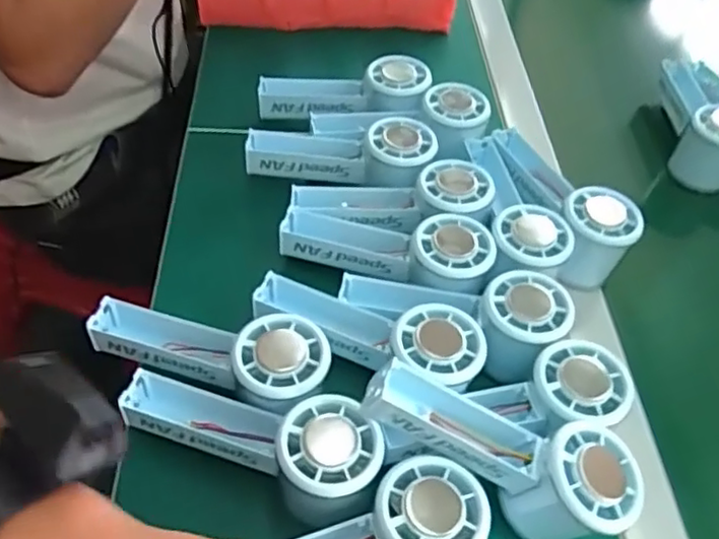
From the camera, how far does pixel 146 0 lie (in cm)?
71.7

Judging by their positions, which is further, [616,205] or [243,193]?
[243,193]

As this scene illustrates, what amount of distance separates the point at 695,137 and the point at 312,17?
0.401 meters

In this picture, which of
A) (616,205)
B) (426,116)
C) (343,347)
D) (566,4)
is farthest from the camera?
(566,4)

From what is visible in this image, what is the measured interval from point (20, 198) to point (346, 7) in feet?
1.347

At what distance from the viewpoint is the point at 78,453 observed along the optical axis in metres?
0.255

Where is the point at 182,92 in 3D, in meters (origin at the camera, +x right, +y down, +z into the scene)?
(-0.203, -0.203, 0.756)

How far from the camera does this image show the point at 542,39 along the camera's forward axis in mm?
1809

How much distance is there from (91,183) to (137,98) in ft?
0.357

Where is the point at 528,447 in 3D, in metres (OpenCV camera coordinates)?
(0.094, 0.099, 0.369)

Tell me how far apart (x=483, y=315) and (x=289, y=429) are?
15.3 centimetres

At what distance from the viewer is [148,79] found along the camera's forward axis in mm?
729

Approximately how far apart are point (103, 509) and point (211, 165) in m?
0.416

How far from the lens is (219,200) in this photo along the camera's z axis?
2.171 ft

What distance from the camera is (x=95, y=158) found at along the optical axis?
2.334ft

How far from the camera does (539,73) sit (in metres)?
1.801

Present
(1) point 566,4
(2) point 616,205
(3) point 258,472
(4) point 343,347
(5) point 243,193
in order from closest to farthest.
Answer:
(3) point 258,472 < (4) point 343,347 < (2) point 616,205 < (5) point 243,193 < (1) point 566,4

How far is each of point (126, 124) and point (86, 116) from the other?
0.044 metres

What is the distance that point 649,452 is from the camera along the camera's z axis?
0.388 metres

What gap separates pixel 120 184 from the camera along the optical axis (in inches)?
28.28

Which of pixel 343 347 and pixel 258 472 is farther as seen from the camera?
pixel 343 347

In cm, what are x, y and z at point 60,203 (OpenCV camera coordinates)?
(-32.9, -7.3, 72.1)

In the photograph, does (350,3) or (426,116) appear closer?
(426,116)
